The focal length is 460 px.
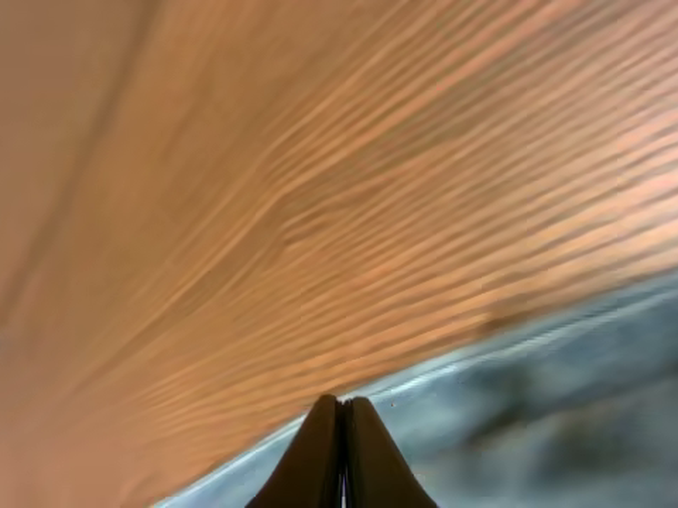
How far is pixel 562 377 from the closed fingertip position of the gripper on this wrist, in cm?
6.1

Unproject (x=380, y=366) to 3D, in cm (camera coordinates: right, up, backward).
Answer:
(1.5, -3.9, -16.1)

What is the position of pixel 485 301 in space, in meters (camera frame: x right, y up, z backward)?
(0.042, -0.014, -0.131)

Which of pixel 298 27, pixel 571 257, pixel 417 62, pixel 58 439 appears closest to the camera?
pixel 571 257

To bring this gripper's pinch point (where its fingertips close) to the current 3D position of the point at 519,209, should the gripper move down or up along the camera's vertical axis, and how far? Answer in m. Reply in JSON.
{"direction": "up", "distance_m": 0.046}

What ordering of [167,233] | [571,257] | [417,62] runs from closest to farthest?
1. [571,257]
2. [417,62]
3. [167,233]

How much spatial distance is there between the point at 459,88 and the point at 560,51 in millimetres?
28

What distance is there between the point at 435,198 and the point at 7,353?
0.739 meters

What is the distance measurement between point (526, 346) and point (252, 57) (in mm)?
159

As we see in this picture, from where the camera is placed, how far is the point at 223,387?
237mm

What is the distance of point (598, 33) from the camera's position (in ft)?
0.344

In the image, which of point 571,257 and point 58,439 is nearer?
point 571,257

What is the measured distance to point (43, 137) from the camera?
334mm

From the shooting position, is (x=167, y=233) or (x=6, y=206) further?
(x=6, y=206)

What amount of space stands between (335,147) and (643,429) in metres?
0.124

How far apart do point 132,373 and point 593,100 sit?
324 millimetres

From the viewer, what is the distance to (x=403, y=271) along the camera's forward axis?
15.0 centimetres

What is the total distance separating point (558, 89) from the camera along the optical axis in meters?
0.112

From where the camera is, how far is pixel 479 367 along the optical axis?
13.3 cm

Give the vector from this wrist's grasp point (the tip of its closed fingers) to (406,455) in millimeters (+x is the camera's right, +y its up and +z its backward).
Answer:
(22, -34, -61)

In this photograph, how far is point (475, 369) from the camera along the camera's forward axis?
135 millimetres

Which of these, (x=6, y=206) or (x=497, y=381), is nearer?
(x=497, y=381)

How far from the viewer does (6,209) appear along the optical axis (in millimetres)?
411

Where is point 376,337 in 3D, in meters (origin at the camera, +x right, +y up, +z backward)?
(0.013, -0.029, -0.161)

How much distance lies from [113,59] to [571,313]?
0.985 feet

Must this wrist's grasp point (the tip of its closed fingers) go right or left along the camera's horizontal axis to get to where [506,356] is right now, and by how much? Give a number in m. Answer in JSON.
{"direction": "right", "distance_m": 0.046}

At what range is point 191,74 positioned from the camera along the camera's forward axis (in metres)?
0.235
